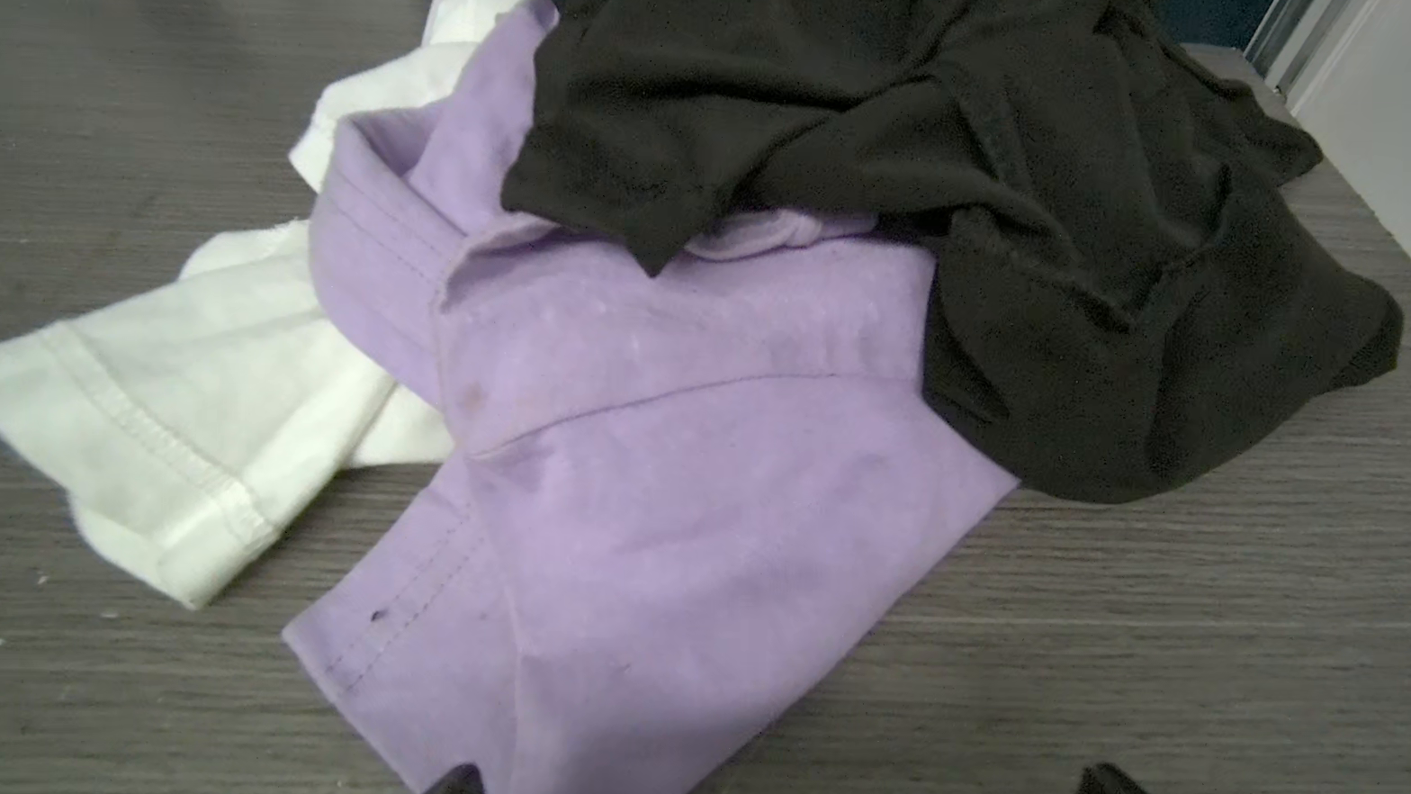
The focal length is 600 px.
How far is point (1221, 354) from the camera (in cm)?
15.1
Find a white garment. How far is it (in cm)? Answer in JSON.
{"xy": [193, 402], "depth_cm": 14.0}
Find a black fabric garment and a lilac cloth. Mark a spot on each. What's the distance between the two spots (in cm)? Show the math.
Black fabric garment: pixel (991, 4), depth ≈ 14.6 cm
Lilac cloth: pixel (703, 484), depth ≈ 14.0 cm
Difference in the image plane ≈ 12.9 cm
Depth difference = 14.6 - 14.0 = 0.6 cm
Total distance = √(difference in the image plane² + depth difference²) = √(12.9² + 0.6²) = 12.9 cm
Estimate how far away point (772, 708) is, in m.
0.128
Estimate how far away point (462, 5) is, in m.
0.236
